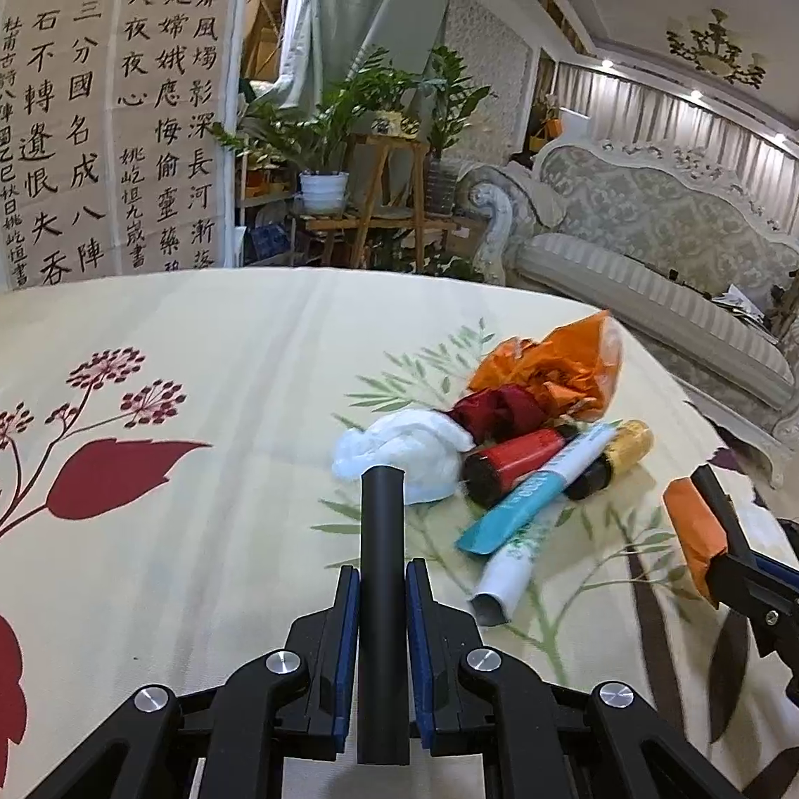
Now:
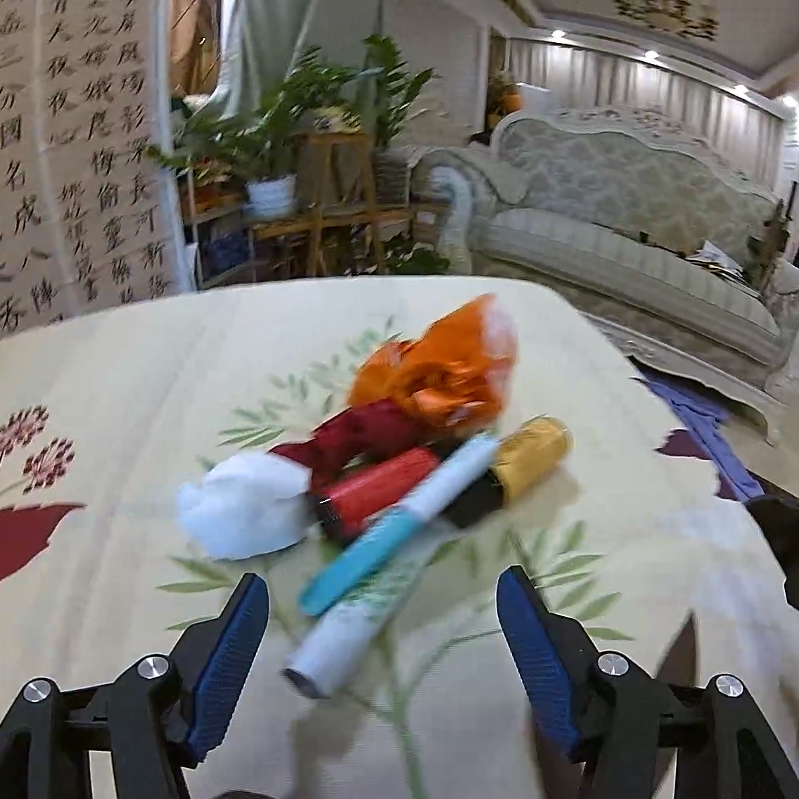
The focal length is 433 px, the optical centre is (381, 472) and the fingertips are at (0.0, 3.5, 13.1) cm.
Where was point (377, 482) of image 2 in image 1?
[521, 450]
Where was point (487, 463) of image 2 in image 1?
[604, 446]
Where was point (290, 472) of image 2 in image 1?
[457, 431]
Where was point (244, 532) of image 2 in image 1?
[423, 477]
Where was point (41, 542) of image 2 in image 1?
[156, 477]
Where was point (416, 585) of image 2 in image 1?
[549, 540]
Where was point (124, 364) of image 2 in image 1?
[224, 321]
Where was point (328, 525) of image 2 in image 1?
[476, 483]
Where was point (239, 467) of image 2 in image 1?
[420, 418]
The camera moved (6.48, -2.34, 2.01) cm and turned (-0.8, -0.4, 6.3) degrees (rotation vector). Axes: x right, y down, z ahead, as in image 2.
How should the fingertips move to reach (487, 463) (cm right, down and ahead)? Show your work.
Match in image 1: (604, 446)
Lens distortion: too large to triangulate
Depth ≈ 16.4 cm
Right of the camera = (x - centre x) · depth / focal length = (487 - 381) · 16.4 / 433 = 4.0 cm
Down from the camera = (y - centre y) · depth / focal length = (463 - 472) · 16.4 / 433 = -0.3 cm
From the fingertips = (right, down, depth) - fingertips = (4.0, -0.3, 16.4) - (0.0, 3.5, 13.1) = (4.0, -3.8, 3.3) cm
Between the fingers? no
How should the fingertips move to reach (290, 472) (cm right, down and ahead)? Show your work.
Match in image 1: (457, 431)
Lens distortion: small
Without the rotation = (457, 431) rotated by (0.8, 0.4, -6.3) degrees = (455, 417)
Parallax in x = 455 - 290 = 165 px
Pixels from centre = 455 - 381 = 74 px
Depth = (focal length · move right - pixels from centre · move ahead) / parallax = (433 · 6.48 - 74 · 2.01) / 165 = (2805.84 - 148.74) / 165 = 2657.1 / 165 = 16.1 cm
Right of the camera = (x - centre x) · depth / focal length = (290 - 381) · 16.1 / 433 = -3.4 cm
Down from the camera = (y - centre y) · depth / focal length = (472 - 472) · 16.1 / 433 = 0.0 cm
From the fingertips = (right, down, depth) - fingertips = (-3.4, 0.0, 16.1) - (0.0, 3.5, 13.1) = (-3.4, -3.5, 3.0) cm
Between the fingers? no
